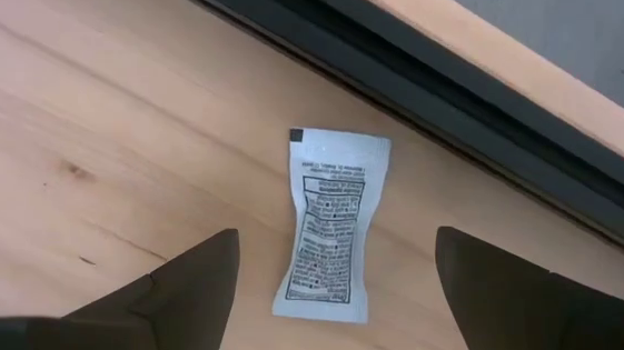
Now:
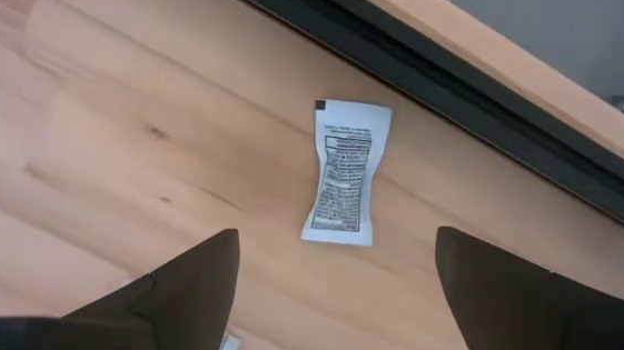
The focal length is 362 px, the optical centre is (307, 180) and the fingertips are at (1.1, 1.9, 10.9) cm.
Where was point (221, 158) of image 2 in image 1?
[165, 205]
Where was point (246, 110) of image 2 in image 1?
[201, 144]
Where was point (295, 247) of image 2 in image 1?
[265, 325]
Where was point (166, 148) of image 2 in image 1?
[89, 191]
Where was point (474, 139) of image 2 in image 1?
[498, 179]
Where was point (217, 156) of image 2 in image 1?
[159, 202]
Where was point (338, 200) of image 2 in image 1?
[322, 261]
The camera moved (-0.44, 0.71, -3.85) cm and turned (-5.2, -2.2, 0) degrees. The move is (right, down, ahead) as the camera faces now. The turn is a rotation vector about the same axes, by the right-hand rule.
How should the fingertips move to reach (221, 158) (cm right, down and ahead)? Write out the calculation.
Same point in image 1: (165, 205)
Lens distortion: small
Without the rotation = (165, 205) rotated by (5.2, 2.2, 0) degrees = (181, 172)
Parallax in x = 181 - 221 = -40 px
Pixels from centre = 181 - 307 = -126 px
Depth = (focal length * move right - pixels from centre * move ahead) / parallax = (362 * (-0.44) - (-126) * (-3.85)) / (-40) = (-159.28 - 485.1) / (-40) = -644.38 / (-40) = 16.1 cm
Right of the camera = (x - centre x) * depth / focal length = (221 - 307) * 16.1 / 362 = -3.8 cm
Down from the camera = (y - centre y) * depth / focal length = (158 - 180) * 16.1 / 362 = -1.0 cm
From the fingertips = (right, down, depth) - fingertips = (-3.8, -1.0, 16.1) - (1.1, 1.9, 10.9) = (-4.9, -2.9, 5.2) cm
Between the fingers? no
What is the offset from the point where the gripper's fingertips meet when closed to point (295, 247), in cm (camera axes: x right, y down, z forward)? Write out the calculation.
Same point in image 1: (265, 325)
Lens distortion: small
Without the rotation = (265, 325) rotated by (5.2, 2.2, 0) degrees = (280, 288)
Parallax in y = 288 - 247 = 41 px
Pixels from centre = 288 - 180 = 108 px
Depth = (focal length * move down - pixels from centre * move ahead) / parallax = (362 * 0.71 - 108 * (-3.85)) / 41 = (257.02 - (-415.8)) / 41 = 672.82 / 41 = 16.4 cm
Right of the camera = (x - centre x) * depth / focal length = (295 - 307) * 16.4 / 362 = -0.5 cm
Down from the camera = (y - centre y) * depth / focal length = (247 - 180) * 16.4 / 362 = 3.0 cm
From the fingertips = (right, down, depth) - fingertips = (-0.5, 3.0, 16.4) - (1.1, 1.9, 10.9) = (-1.6, 1.1, 5.5) cm
Between the fingers? no
